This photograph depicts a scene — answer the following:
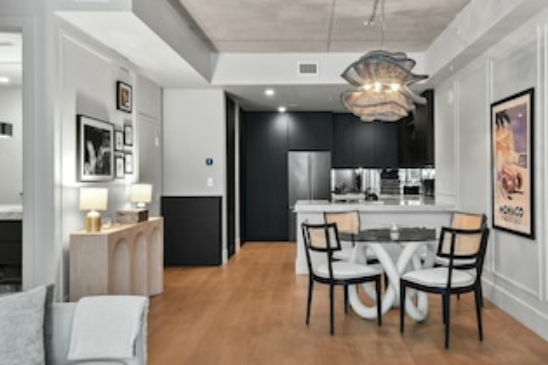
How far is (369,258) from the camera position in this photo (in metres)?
6.01

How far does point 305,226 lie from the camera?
16.1ft

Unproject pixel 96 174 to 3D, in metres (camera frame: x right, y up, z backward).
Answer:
(-1.64, 0.08, -5.35)

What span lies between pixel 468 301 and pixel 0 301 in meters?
4.33

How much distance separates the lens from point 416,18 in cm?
554

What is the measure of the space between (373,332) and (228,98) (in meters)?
5.07

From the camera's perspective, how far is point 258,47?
275 inches

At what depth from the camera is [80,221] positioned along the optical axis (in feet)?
17.0

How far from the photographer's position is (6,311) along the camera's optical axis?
2.42 meters

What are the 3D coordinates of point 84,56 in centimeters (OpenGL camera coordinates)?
(-169, 115, -514)

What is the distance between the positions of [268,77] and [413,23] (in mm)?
2258

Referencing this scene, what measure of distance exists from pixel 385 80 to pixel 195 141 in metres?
4.07

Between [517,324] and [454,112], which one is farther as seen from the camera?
[454,112]

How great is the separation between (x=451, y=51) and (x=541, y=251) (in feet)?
7.83

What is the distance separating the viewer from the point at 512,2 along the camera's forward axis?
3.91 metres

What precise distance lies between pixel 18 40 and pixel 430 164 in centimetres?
550

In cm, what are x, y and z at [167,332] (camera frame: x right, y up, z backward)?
(-85, -122, -468)

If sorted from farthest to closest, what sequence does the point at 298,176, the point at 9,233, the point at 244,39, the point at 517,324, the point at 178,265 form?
the point at 298,176 > the point at 178,265 > the point at 244,39 > the point at 9,233 > the point at 517,324

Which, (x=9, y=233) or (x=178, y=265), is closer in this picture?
(x=9, y=233)

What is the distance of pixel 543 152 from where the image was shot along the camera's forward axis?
4.18m

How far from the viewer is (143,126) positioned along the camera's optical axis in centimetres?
709

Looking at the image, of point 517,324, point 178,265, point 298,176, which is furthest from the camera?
point 298,176

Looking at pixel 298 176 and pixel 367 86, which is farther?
pixel 298 176
